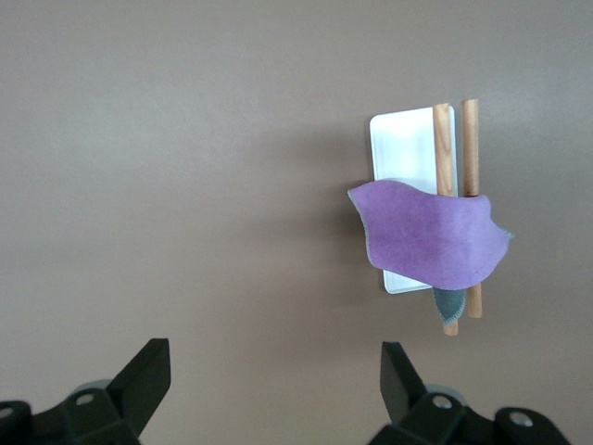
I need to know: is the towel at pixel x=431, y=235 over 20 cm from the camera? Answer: Yes
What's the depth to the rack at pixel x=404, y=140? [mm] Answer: The camera is 454 mm from the rack at pixel x=404, y=140.
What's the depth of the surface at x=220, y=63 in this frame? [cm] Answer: 42.6 cm, roughly.
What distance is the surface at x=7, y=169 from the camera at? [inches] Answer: 17.3 in from the camera.
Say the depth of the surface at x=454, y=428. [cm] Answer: Its depth is about 9.6 cm.
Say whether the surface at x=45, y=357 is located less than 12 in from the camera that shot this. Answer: No
